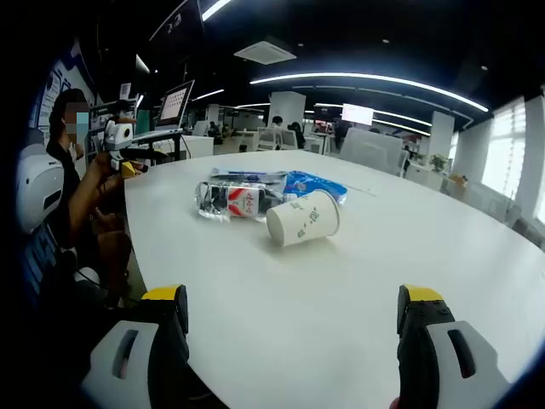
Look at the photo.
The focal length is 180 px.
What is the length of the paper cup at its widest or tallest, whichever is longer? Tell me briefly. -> About 10.0cm.
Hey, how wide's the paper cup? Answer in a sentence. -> I'd estimate 5.6cm.
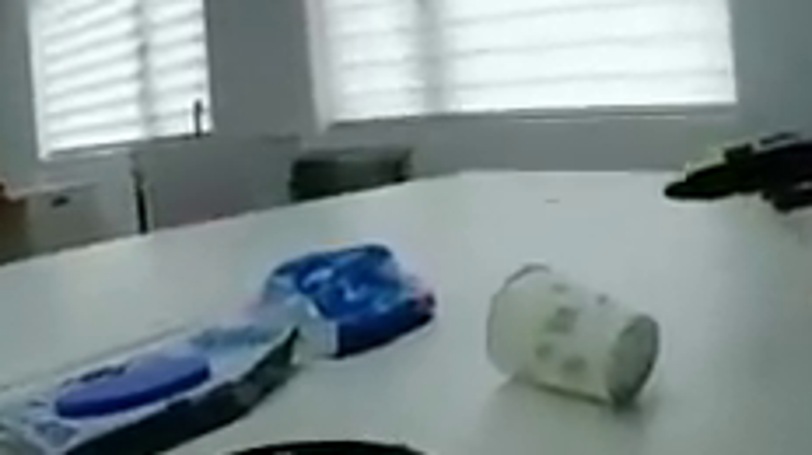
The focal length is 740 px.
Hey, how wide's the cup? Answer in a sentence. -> I'd estimate 5.9cm.
